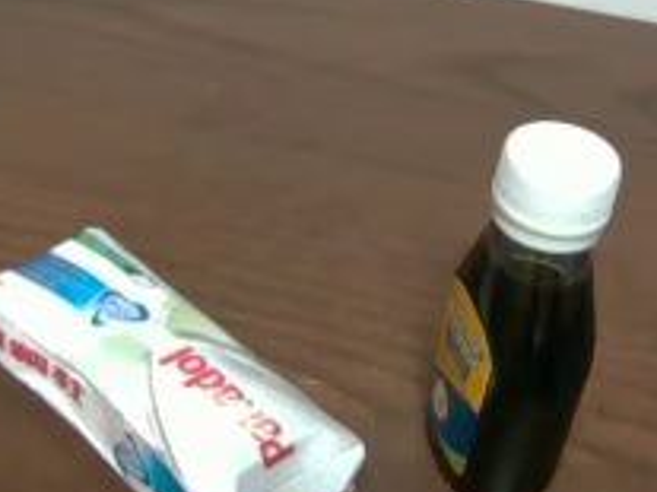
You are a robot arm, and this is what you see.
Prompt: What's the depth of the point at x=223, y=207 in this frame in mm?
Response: 407

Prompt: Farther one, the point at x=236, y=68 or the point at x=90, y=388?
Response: point at x=236, y=68

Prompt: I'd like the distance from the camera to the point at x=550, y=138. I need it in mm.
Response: 253

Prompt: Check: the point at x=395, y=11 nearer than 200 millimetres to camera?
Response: no

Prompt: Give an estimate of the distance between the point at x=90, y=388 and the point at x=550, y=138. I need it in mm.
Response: 142

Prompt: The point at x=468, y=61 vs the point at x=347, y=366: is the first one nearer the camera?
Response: no

